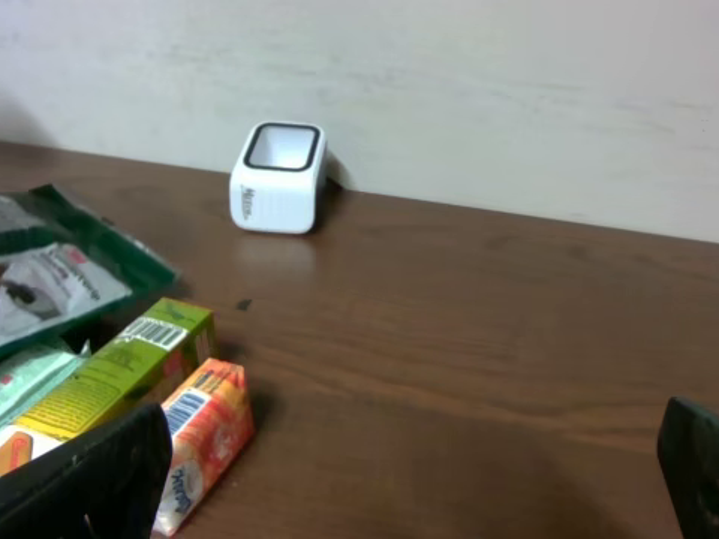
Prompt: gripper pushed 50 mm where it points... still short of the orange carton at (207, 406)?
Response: yes

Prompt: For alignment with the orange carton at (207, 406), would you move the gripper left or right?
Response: left

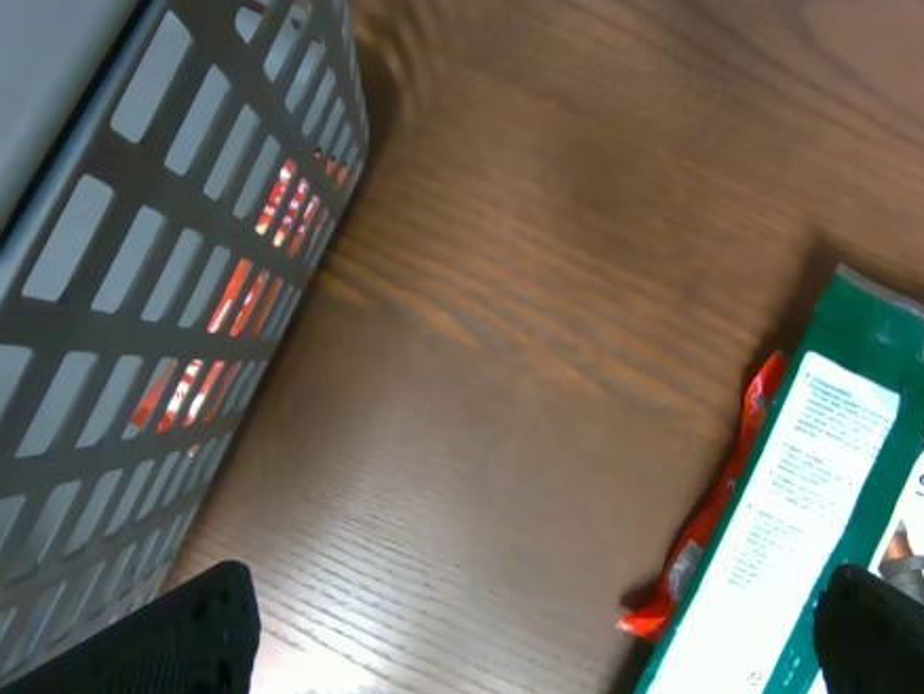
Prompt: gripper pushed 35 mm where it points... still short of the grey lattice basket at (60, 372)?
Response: yes

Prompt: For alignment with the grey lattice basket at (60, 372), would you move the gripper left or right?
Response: left

